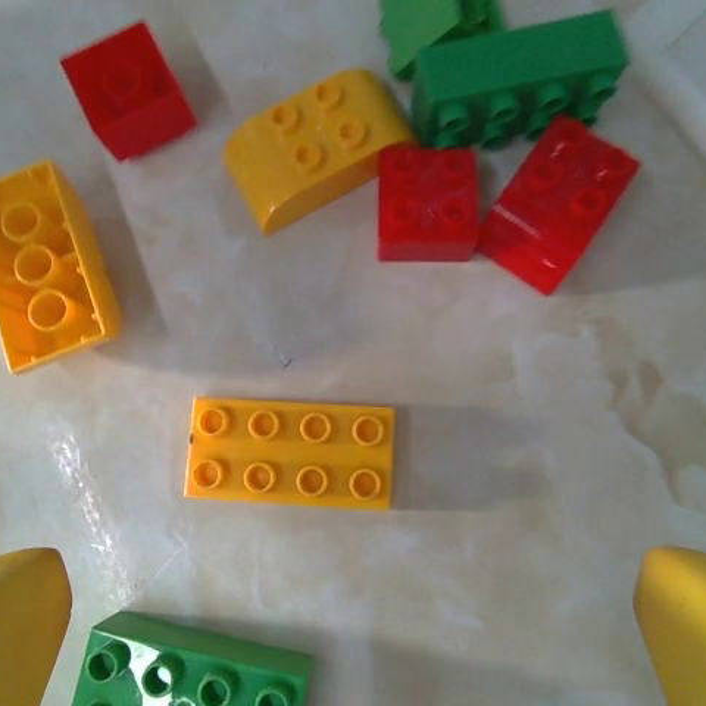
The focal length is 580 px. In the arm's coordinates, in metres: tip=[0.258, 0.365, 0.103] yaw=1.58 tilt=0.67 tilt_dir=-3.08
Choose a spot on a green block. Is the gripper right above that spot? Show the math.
Green block: at (141, 661)
Where the gripper would land: (364, 533)
Offset right in the image: about -0.062 m
Offset up in the image: about -0.033 m
Image right, in the arm's axes = (cos(yaw), sin(yaw)) = (cos(1.58), sin(1.58)) = (-0.009, 1.000)
Image up, in the arm's axes = (-sin(yaw), cos(yaw)) = (-1.000, -0.009)
Move = offset right * image right + offset up * image up = -0.062 * (-0.009, 1.000) + (-0.033) * (-1.000, -0.009) = (0.034, -0.062) m
New position = tip + move = (0.258, 0.365) + (0.034, -0.062) = (0.292, 0.303) m
Length of the move = sqrt(0.034^2 + (-0.062)^2) = 0.071 m
Lined up (within 0.02 m)? 0.071 >= 0.02, so no
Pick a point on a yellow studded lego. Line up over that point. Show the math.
Yellow studded lego: at (302, 153)
Where the gripper would land: (364, 533)
Offset right in the image: about -0.019 m
Offset up in the image: about 0.118 m
Image right, in the arm's axes = (cos(yaw), sin(yaw)) = (cos(1.58), sin(1.58)) = (-0.009, 1.000)
Image up, in the arm's axes = (-sin(yaw), cos(yaw)) = (-1.000, -0.009)
Move = offset right * image right + offset up * image up = -0.019 * (-0.009, 1.000) + 0.118 * (-1.000, -0.009) = (-0.118, -0.020) m
New position = tip + move = (0.258, 0.365) + (-0.118, -0.020) = (0.140, 0.345) m
Length of the move = sqrt((-0.118)^2 + (-0.020)^2) = 0.120 m
Lined up already (within 0.02 m)? 0.120 >= 0.02, so no
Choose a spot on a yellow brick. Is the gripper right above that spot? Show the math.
Yellow brick: at (256, 452)
Where the gripper would land: (364, 533)
Offset right in the image: about -0.034 m
Offset up in the image: about 0.024 m
Image right, in the arm's axes = (cos(yaw), sin(yaw)) = (cos(1.58), sin(1.58)) = (-0.009, 1.000)
Image up, in the arm's axes = (-sin(yaw), cos(yaw)) = (-1.000, -0.009)
Move = offset right * image right + offset up * image up = -0.034 * (-0.009, 1.000) + 0.024 * (-1.000, -0.009) = (-0.024, -0.034) m
New position = tip + move = (0.258, 0.365) + (-0.024, -0.034) = (0.234, 0.331) m
Length of the move = sqrt((-0.024)^2 + (-0.034)^2) = 0.042 m
Lined up (within 0.02 m)? 0.042 >= 0.02, so no
